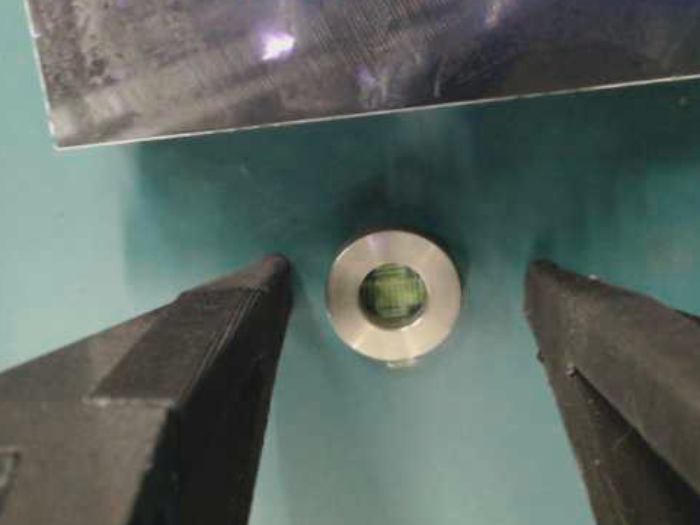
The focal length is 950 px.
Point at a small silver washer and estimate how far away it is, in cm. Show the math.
Position in the image: (395, 295)
Endpoints: (328, 298), (460, 298)
Apparent size = 460 - 328 = 132 px
Physical size ≈ 2.3 cm
Depth = focal length × physical size / apparent size = 950 × 2.3 / 132 = 16.6 cm
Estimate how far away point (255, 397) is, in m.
0.13
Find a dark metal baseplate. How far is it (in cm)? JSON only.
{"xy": [338, 48], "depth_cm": 13.4}
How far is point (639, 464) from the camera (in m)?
0.12
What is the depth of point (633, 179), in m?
0.16
